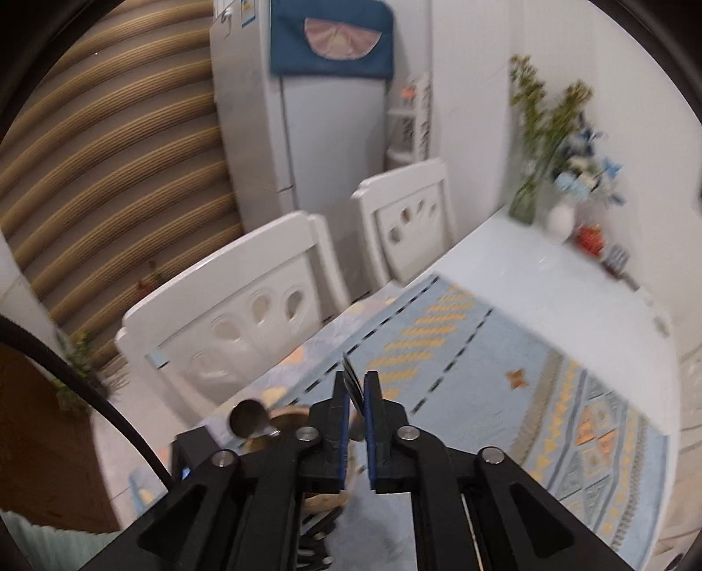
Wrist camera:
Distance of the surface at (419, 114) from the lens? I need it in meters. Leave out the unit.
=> 0.677
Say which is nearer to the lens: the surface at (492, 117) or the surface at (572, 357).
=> surface at (572, 357)
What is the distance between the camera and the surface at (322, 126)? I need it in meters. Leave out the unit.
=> 0.810
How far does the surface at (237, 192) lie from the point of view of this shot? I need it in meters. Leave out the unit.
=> 1.206
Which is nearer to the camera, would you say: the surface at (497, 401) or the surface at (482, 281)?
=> surface at (497, 401)
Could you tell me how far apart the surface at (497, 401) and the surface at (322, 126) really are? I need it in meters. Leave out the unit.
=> 0.980
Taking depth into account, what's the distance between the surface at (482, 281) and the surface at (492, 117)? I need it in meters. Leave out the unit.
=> 0.505
